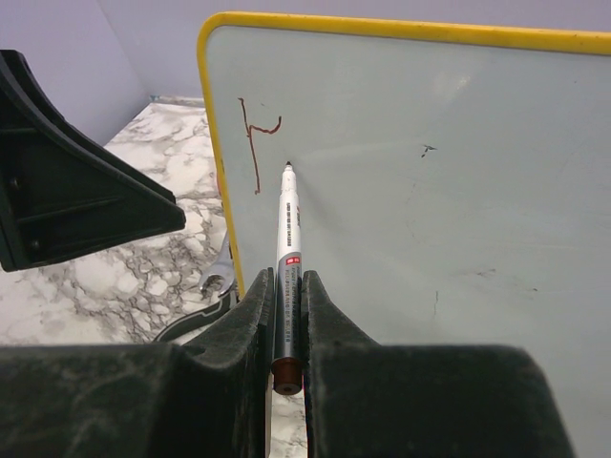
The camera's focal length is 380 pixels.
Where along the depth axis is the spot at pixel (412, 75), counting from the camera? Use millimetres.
That's 156 mm.

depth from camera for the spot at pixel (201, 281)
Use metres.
Close to 0.429 m.

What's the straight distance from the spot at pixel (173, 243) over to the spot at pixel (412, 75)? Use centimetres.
40.3 cm or so.

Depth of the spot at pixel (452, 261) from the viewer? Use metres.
Maybe 0.192 m.

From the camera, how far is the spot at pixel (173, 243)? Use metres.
The spot at pixel (173, 243) sits about 0.484 m away.

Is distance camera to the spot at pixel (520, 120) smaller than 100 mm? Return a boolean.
False

